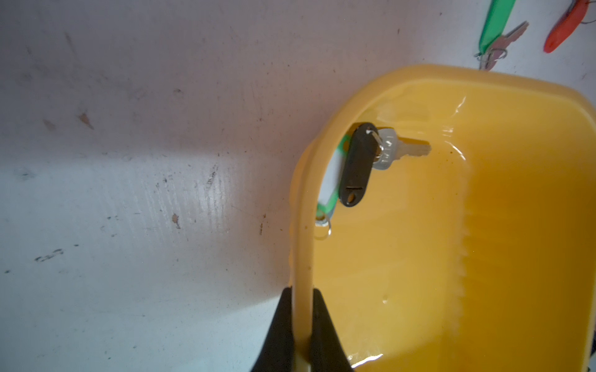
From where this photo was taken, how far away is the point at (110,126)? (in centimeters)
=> About 9.5 centimeters.
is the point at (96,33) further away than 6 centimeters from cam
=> Yes.
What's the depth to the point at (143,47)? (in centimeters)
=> The point at (143,47) sits about 8.8 centimeters away.
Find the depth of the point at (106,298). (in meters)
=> About 0.131 meters.
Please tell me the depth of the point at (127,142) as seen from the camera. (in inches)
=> Estimated at 4.0 inches.
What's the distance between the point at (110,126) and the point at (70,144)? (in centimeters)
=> It comes to 1.8 centimeters.
